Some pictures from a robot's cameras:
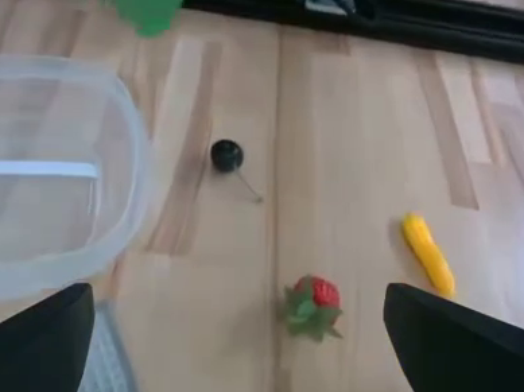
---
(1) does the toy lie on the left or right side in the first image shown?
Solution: Right
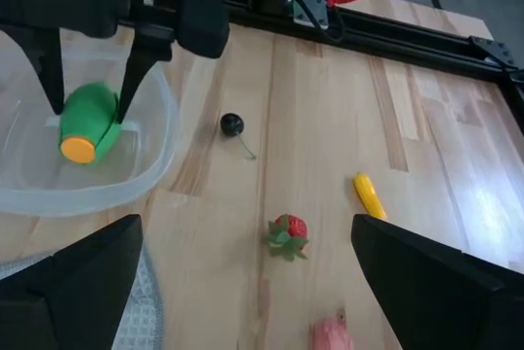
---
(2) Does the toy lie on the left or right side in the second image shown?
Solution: Left
